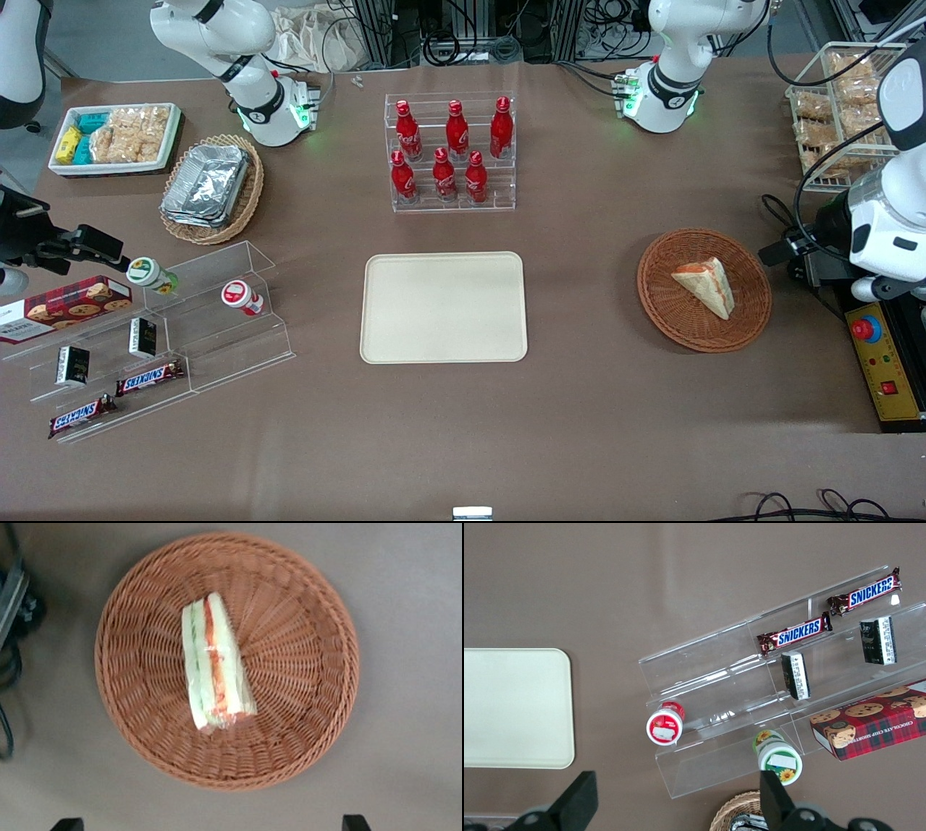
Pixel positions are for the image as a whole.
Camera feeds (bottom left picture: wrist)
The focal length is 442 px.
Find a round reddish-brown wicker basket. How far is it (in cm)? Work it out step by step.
Pixel: (294, 598)
Opposite edges: (103, 609), (350, 713)
Size in pixels = √((350 - 103)² + (713 - 609)²) = 268 px
Physical size ≈ 29.3 cm
Depth = focal length × physical size / size in pixels = 442 × 29.3 / 268 = 48.3 cm
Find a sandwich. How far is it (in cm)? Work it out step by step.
Pixel: (216, 662)
Opposite edges: (185, 670), (239, 654)
Size in pixels = √((239 - 185)² + (670 - 654)²) = 56 px
Physical size ≈ 5.8 cm
Depth = focal length × physical size / size in pixels = 442 × 5.8 / 56 = 45.8 cm
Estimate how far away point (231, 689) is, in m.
0.427
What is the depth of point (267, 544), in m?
0.448
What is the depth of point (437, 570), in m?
0.501
